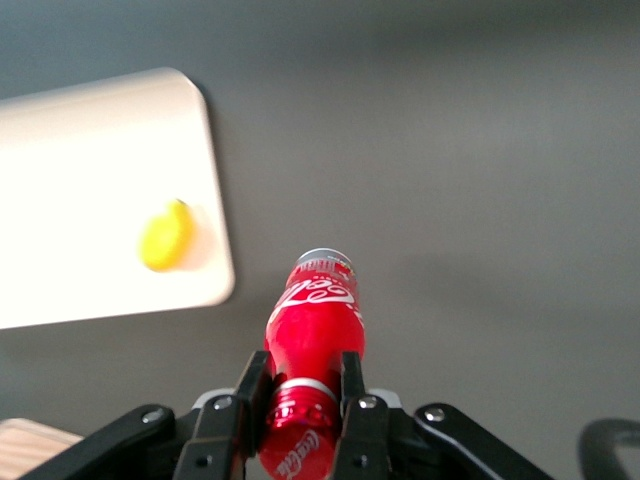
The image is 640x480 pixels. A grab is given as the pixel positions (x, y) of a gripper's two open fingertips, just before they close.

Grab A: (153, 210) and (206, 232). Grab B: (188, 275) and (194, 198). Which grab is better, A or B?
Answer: A

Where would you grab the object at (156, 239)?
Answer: [[159, 204], [186, 268]]

